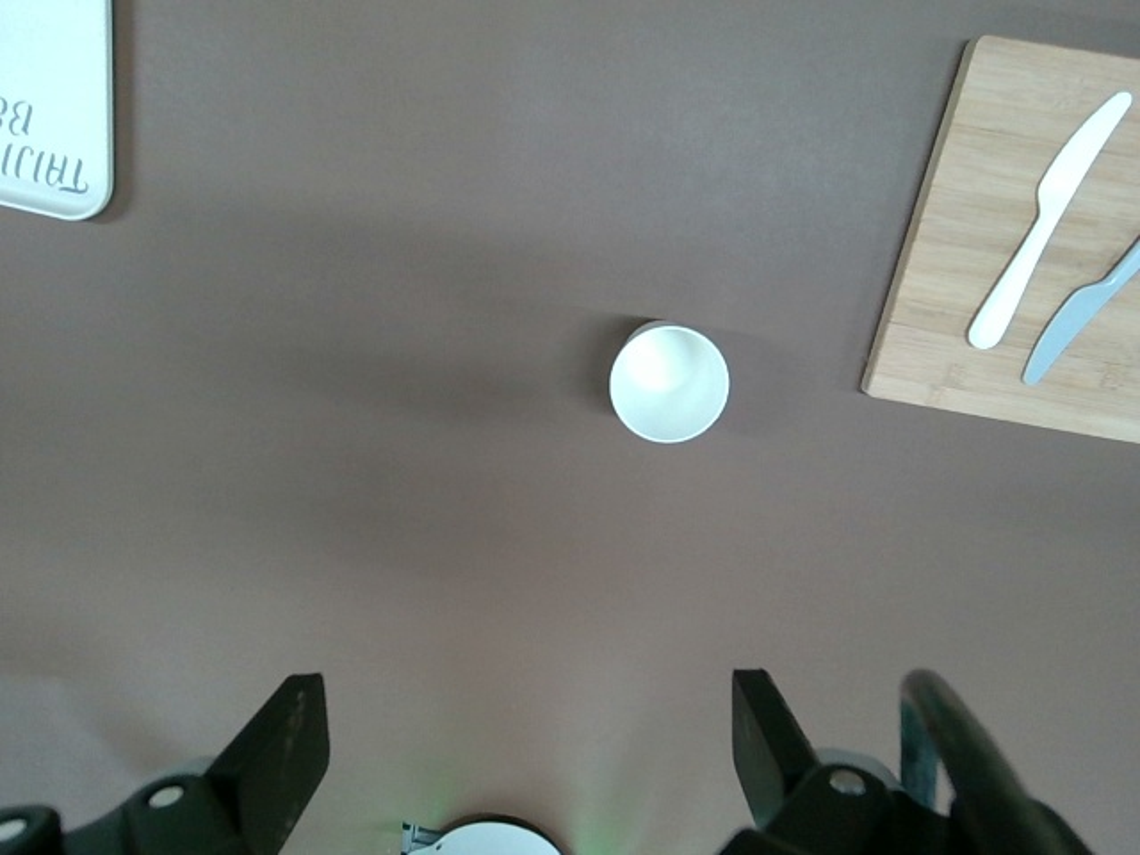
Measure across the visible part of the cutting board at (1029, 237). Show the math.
Actual size ≈ 24.2 cm
Endpoints: (1000, 418), (1061, 49)
Apparent size = √((1061 - 1000)² + (418 - 49)²) = 374 px
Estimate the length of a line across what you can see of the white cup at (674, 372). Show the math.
Actual size ≈ 8.1 cm
Endpoints: (642, 437), (695, 332)
Apparent size = √((695 - 642)² + (437 - 332)²) = 118 px
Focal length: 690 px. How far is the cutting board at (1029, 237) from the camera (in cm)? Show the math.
Distance = focal length × actual size / apparent size = 690 × 24.2 / 374 = 44.6 cm
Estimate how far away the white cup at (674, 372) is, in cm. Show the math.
Distance = focal length × actual size / apparent size = 690 × 8.1 / 118 = 47.4 cm
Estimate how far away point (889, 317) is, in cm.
48.6
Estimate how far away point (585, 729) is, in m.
0.632
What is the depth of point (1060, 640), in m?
0.575
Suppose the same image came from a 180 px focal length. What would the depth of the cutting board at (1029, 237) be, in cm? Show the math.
Distance = focal length × actual size / apparent size = 180 × 24.2 / 374 = 11.6 cm
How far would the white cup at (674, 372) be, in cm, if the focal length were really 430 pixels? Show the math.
Distance = focal length × actual size / apparent size = 430 × 8.1 / 118 = 29.5 cm
